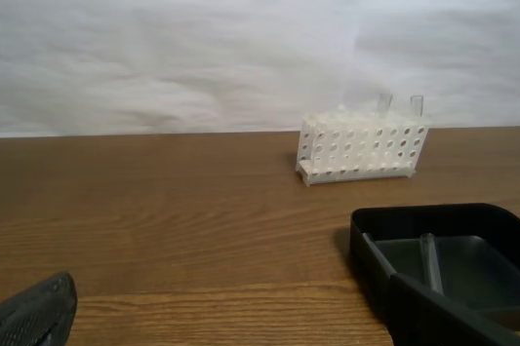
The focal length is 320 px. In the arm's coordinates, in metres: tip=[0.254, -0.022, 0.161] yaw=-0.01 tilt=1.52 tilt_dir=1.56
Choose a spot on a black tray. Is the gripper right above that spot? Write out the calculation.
Black tray: at (464, 248)
Where the gripper would land: below the picture
Gap right in the picture ≈ 0.260 m
Gap up in the picture ≈ 0.222 m
Picture right, in the arm's axes = (cos(yaw), sin(yaw)) = (cos(-0.01), sin(-0.01)) = (1.000, -0.010)
Picture up, in the arm's axes = (-sin(yaw), cos(yaw)) = (0.010, 1.000)
Move = gap right × picture right + gap up × picture up = 0.260 × (1.000, -0.010) + 0.222 × (0.010, 1.000) = (0.262, 0.219) m
Goal = tip + move = (0.254, -0.022) + (0.262, 0.219) = (0.516, 0.197) m
Length of the move = √(0.262² + 0.219²) = 0.341 m
Lined up (within 0.02 m)? 0.341 ≥ 0.02, so no
